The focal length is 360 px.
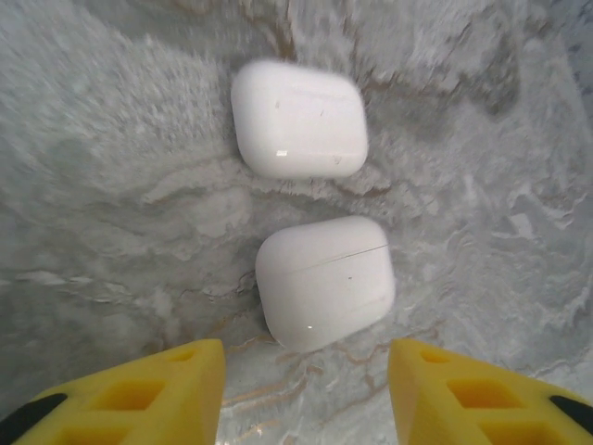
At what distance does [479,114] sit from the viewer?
0.840ft

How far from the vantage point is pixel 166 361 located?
7.6 centimetres

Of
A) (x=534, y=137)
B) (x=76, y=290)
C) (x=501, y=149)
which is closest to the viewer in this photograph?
(x=76, y=290)

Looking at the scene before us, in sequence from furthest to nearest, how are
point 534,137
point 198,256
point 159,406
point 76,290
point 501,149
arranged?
point 534,137 → point 501,149 → point 198,256 → point 76,290 → point 159,406

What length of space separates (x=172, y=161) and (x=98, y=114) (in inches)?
1.03

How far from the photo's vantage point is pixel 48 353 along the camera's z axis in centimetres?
9.6

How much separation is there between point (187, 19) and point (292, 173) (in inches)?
2.77

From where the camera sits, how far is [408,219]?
0.627 feet

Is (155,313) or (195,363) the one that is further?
(155,313)

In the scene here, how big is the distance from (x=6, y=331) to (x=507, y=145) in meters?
0.307

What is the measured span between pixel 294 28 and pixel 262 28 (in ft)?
0.059

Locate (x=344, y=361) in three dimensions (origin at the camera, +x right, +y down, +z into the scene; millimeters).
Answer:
(18, 58, 152)

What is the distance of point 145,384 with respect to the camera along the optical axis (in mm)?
68

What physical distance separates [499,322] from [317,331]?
159 millimetres

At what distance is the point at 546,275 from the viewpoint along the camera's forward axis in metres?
0.276

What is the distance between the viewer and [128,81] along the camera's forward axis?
120 mm

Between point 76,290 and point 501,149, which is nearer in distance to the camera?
point 76,290

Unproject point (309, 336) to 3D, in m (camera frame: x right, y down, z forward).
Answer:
(0.003, 0.039, 0.124)

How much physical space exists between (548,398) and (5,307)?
123 millimetres

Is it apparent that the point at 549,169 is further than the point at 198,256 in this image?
Yes

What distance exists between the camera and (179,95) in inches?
5.09

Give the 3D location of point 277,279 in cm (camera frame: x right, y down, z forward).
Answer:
(-0.8, 1.9, 12.2)

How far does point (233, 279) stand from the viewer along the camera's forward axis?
0.130 meters
